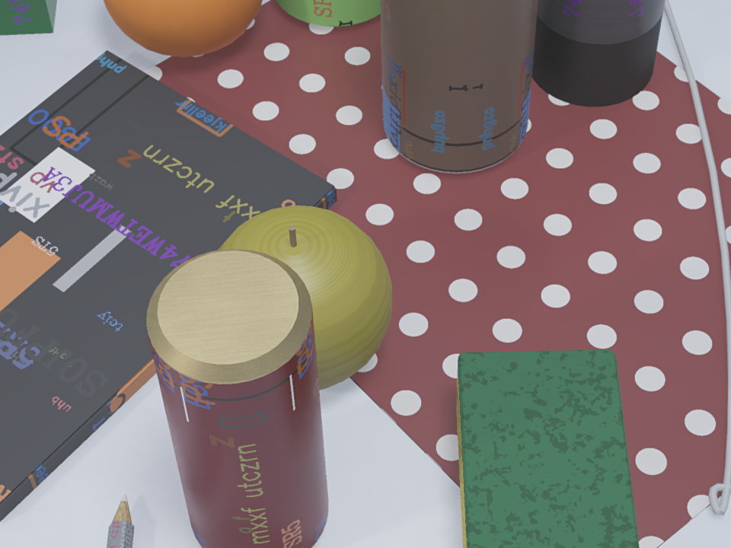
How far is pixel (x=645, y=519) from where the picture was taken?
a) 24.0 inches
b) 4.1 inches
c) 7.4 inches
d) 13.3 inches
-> a
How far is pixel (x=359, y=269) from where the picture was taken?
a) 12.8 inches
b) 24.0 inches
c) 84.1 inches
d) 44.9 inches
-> b
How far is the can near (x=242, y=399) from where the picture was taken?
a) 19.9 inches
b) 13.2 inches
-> a
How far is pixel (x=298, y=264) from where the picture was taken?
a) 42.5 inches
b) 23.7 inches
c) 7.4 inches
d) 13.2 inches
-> b
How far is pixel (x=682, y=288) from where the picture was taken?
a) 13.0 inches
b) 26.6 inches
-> b
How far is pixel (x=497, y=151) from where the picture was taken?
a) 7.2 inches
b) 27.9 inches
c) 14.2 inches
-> b
